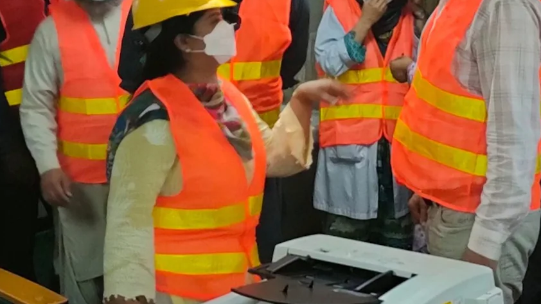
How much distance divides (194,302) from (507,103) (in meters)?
0.87

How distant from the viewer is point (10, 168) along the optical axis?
3633mm

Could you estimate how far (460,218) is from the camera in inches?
103

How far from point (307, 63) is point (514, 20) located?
2.44 metres

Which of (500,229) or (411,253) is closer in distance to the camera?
(411,253)

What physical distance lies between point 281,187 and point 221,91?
1970 mm

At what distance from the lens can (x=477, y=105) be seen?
251cm

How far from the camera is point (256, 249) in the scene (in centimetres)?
273

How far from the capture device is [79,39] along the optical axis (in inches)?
134

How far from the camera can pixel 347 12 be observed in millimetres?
4128

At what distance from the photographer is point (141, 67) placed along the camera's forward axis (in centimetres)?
252

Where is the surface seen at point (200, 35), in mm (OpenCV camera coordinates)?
(-162, -270, 2403)

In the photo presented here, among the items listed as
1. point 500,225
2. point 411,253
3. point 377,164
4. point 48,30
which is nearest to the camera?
point 411,253

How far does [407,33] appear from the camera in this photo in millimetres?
4071

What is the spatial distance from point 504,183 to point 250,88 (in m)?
1.37

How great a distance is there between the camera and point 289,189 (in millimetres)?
4647

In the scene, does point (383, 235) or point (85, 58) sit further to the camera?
point (383, 235)

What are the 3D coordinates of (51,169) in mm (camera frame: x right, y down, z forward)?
(-706, 53, 3405)

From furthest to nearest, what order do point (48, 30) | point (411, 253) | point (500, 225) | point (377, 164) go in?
point (377, 164) → point (48, 30) → point (500, 225) → point (411, 253)

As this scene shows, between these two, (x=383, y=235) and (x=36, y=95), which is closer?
(x=36, y=95)

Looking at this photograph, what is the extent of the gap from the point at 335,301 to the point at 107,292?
30.1 inches

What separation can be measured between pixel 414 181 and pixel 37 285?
1.17m

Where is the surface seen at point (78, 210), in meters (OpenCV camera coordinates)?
(-0.64, 0.19, 3.53)
